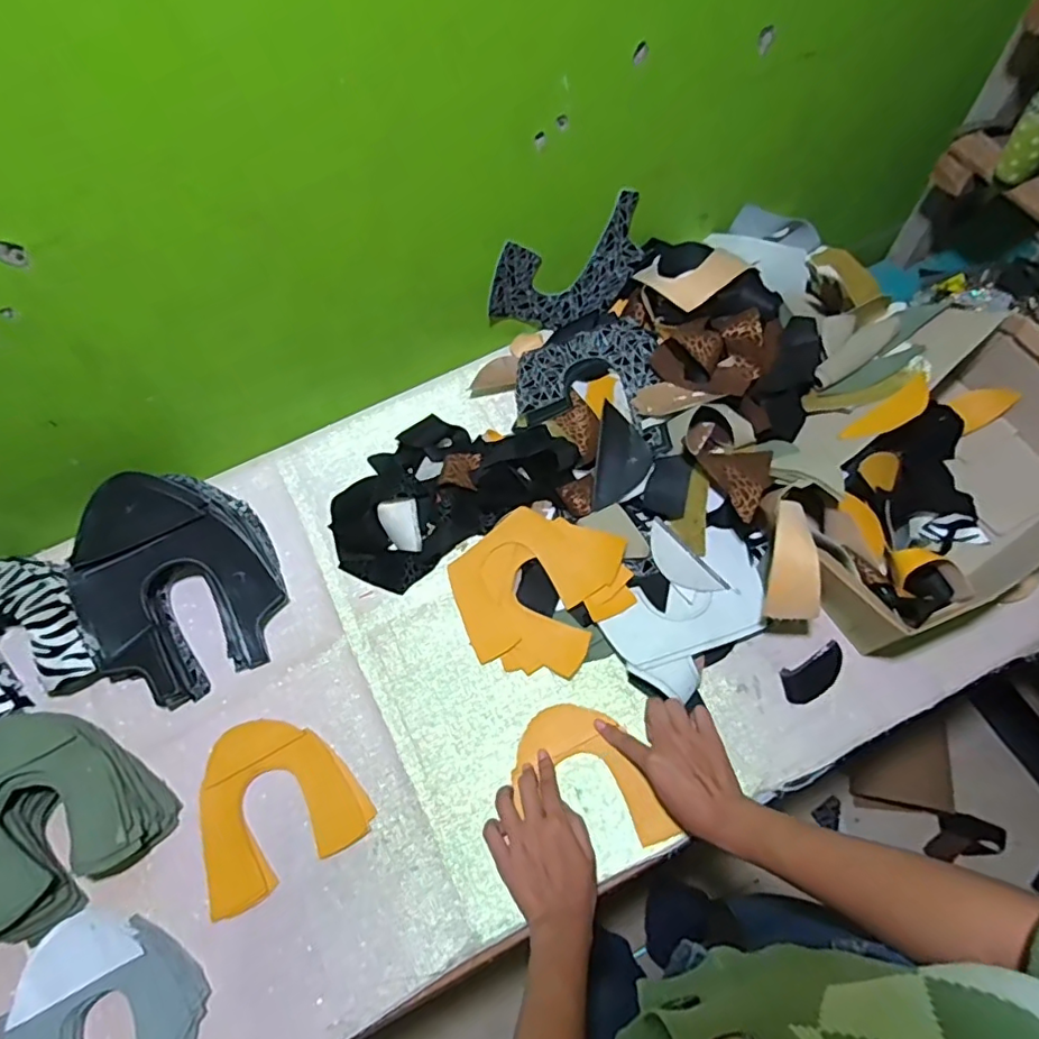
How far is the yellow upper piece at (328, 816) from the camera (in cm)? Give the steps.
Edges: (244, 722), (244, 912)
Real span ≈ 18.7 cm
Span in the image = 912 - 722 = 190 px
Focal length ≈ 630 px
Distance = focal length × real span / span in the image = 630 × 18.7 / 190 = 62.0 cm
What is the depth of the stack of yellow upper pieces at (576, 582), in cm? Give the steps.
Edges: (452, 592), (633, 593)
Real span ≈ 19.4 cm
Span in the image = √((633 - 452)² + (593 - 592)²) = 181 px
Distance = focal length × real span / span in the image = 630 × 19.4 / 181 = 67.5 cm
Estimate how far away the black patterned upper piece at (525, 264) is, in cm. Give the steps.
Edges: (488, 317), (640, 248)
Real span ≈ 20.0 cm
Span in the image = √((640 - 488)² + (317 - 248)²) = 167 px
Distance = focal length × real span / span in the image = 630 × 20.0 / 167 = 75.4 cm
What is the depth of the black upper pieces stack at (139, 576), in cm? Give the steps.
Edges: (173, 475), (173, 710)
Real span ≈ 25.1 cm
Span in the image = 710 - 475 = 235 px
Distance = focal length × real span / span in the image = 630 × 25.1 / 235 = 67.3 cm
